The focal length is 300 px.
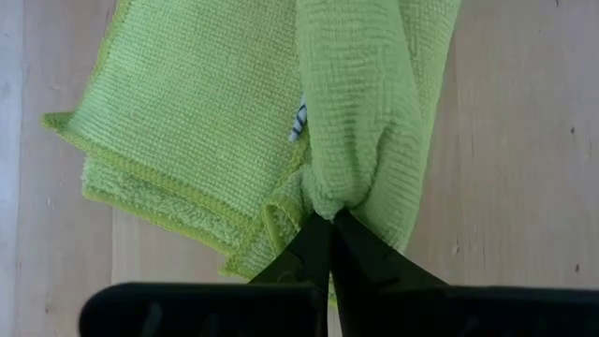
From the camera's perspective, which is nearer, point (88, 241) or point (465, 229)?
point (465, 229)

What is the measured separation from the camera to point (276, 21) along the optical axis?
118mm

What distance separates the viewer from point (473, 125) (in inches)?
4.15

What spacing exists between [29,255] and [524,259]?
196 mm

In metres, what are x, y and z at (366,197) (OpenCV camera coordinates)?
(0.021, 0.008, 0.100)

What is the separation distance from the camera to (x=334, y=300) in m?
0.110

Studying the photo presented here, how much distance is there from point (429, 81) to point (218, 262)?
0.101 metres

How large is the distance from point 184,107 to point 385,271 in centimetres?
9.6

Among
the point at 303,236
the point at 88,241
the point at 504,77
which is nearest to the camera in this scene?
the point at 303,236

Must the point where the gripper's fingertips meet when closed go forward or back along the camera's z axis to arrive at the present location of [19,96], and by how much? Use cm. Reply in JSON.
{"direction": "forward", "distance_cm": 2.3}

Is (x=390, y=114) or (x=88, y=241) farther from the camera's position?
(x=88, y=241)

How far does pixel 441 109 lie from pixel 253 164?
0.233 ft

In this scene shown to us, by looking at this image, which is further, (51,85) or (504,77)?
(51,85)

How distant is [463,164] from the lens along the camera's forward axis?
0.346 ft

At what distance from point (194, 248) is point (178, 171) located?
31mm

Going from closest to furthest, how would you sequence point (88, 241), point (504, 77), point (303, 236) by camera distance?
point (303, 236)
point (504, 77)
point (88, 241)

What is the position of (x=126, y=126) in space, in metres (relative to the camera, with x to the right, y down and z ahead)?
(-0.069, -0.018, 0.119)

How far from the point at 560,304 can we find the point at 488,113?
86 mm

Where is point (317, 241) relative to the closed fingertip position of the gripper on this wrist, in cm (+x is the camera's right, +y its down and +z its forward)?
(-0.6, -0.1, -3.1)

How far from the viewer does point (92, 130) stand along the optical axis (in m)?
0.120

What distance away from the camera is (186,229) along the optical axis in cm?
11.6

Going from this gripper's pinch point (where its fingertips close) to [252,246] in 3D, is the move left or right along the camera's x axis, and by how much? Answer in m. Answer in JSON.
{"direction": "left", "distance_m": 0.028}

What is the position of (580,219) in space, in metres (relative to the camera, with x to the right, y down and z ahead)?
(0.093, 0.016, 0.100)

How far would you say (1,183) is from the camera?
0.434 feet

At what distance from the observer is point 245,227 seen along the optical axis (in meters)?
0.112

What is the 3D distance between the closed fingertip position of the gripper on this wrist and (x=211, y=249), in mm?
49

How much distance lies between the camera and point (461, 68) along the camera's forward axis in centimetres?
10.7
